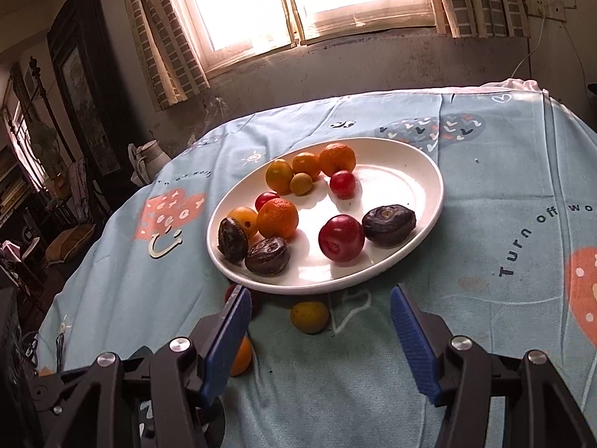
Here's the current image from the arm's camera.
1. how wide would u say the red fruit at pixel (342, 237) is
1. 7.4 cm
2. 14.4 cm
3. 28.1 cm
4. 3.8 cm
4.
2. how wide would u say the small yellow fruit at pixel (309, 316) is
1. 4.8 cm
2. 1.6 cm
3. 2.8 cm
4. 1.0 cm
3.
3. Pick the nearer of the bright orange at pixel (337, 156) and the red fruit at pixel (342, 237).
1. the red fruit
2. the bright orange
1.
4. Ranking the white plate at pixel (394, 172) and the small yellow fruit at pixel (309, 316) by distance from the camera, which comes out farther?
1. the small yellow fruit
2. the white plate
2.
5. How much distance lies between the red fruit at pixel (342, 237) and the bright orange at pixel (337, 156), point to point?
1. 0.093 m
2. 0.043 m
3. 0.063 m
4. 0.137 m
4.
